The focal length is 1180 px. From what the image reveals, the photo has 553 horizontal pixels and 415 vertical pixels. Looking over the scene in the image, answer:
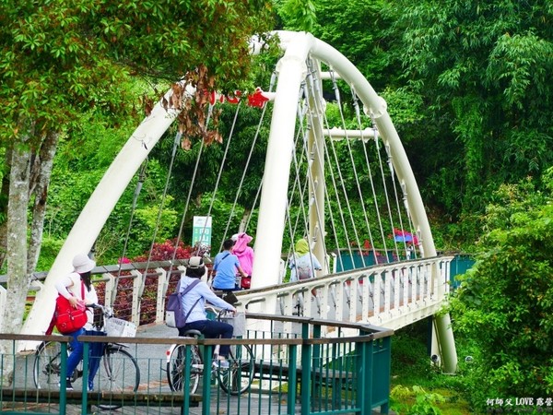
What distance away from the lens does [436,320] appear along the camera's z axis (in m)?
28.8

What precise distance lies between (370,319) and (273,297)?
618 centimetres

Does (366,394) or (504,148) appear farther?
(504,148)

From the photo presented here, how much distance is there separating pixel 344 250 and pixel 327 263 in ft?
56.7

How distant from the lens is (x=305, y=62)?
18312 mm

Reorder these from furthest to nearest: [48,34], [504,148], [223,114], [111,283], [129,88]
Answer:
1. [504,148]
2. [223,114]
3. [111,283]
4. [129,88]
5. [48,34]

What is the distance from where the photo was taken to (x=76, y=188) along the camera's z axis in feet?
116

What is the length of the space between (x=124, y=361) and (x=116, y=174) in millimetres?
5554

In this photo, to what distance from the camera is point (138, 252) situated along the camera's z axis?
34656 millimetres

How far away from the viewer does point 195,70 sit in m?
11.3

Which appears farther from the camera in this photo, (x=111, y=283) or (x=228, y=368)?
(x=111, y=283)

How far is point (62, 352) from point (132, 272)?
9.74 m

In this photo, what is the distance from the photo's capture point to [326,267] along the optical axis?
22031mm

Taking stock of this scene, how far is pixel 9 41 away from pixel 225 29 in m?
2.01

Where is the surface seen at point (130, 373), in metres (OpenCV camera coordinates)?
(-1.30, 1.48, 10.50)

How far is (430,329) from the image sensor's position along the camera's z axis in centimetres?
3038

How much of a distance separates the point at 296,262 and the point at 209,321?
7.32 m

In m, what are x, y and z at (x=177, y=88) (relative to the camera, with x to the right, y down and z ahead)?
(-0.90, -1.09, 10.79)

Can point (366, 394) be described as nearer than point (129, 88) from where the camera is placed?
Yes

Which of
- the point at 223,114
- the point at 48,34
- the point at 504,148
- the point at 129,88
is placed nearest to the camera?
the point at 48,34

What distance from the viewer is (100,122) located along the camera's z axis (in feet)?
36.1

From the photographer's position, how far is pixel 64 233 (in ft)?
115

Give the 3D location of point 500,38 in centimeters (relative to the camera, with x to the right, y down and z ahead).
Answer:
(649, -491, 3434)
